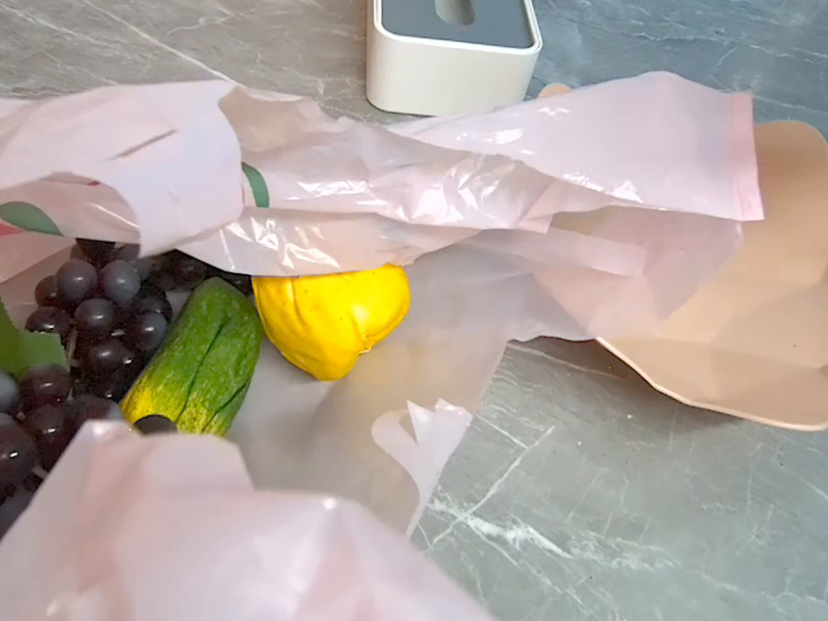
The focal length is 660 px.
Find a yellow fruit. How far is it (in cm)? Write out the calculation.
Position in the image: (327, 316)
Edge pixels: (265, 330), (403, 318)
Apparent size = √((403 - 265)² + (330 - 318)²) = 139 px
True size ≈ 6.1 cm
Depth = focal length · true size / apparent size = 660 · 6.1 / 139 = 29.0 cm
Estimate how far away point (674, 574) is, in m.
0.315
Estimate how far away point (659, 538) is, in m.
0.325
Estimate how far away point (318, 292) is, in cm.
27.5
